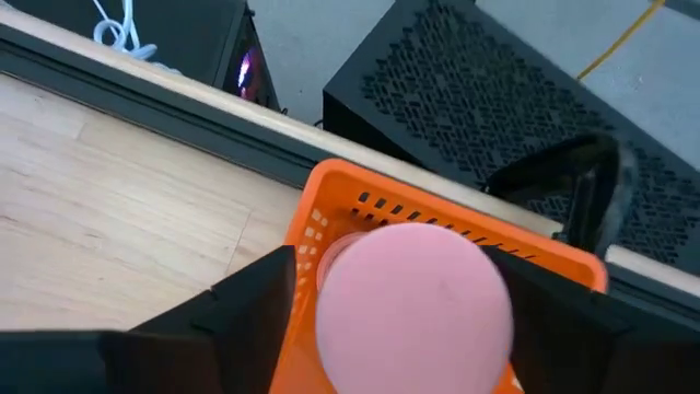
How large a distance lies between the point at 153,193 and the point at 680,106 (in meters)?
1.432

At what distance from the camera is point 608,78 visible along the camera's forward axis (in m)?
1.051

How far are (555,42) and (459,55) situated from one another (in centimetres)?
73.2

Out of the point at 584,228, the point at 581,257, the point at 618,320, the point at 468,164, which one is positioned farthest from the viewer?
the point at 468,164

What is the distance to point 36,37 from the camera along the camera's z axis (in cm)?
16.0

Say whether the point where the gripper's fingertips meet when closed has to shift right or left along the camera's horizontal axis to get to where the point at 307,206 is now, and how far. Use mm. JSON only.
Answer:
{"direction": "left", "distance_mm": 25}

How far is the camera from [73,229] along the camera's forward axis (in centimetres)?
16.5

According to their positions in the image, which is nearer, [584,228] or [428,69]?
[584,228]

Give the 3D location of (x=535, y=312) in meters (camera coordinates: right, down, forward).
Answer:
(0.040, 0.025, 0.077)

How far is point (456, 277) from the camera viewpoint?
0.074 m

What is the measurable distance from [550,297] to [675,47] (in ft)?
4.827

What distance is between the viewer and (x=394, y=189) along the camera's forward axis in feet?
0.401

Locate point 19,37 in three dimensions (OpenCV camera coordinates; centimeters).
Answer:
(-15.0, -7.2, 15.9)

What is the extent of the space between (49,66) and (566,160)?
0.843 feet

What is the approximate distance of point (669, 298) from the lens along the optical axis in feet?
0.555

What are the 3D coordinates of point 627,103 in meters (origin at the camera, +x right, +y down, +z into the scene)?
(0.821, -0.284, 1.047)

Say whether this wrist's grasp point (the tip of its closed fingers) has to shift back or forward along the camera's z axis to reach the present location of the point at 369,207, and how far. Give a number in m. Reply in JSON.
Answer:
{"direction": "forward", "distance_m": 0.030}

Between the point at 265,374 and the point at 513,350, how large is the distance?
60 mm

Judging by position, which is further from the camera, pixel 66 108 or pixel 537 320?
pixel 66 108

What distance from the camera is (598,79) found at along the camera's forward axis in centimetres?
104.7

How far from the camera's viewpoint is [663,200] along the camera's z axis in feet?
1.708

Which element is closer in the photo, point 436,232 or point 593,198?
point 436,232

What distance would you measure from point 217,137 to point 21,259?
107mm

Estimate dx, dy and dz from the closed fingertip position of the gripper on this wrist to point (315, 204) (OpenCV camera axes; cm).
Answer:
(-2.3, -1.7, 1.4)

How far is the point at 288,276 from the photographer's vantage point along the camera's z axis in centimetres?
9.7

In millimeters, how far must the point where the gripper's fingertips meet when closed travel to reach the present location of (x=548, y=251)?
63

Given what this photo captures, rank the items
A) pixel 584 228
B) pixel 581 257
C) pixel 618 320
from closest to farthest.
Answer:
pixel 618 320, pixel 581 257, pixel 584 228
